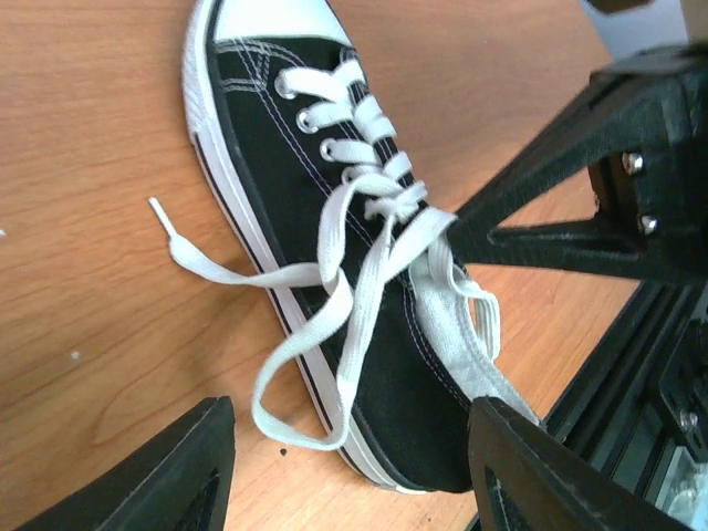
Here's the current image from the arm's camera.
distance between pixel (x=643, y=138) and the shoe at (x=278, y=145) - 0.130 m.
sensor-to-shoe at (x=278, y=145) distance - 0.182 m.
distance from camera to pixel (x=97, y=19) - 0.191 m.
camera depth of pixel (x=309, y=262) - 0.174 m.
